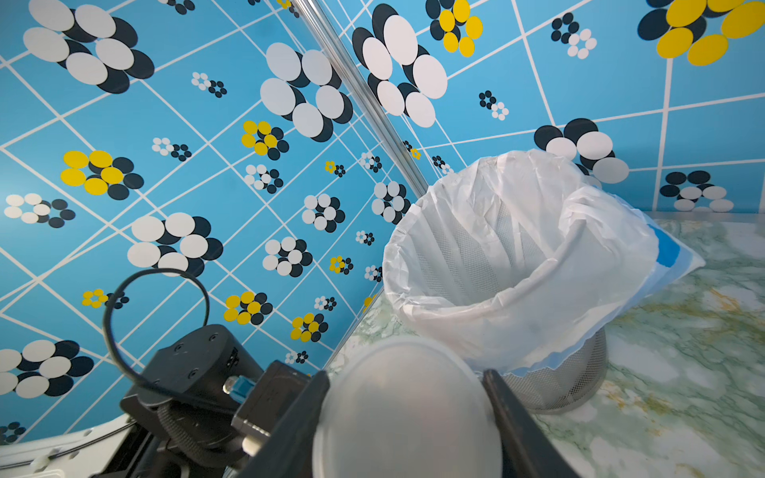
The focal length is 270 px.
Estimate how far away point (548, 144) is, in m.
0.538
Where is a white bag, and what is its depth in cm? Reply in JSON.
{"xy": [522, 256], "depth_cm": 43.2}
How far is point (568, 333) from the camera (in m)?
0.232
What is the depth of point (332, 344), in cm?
76.7
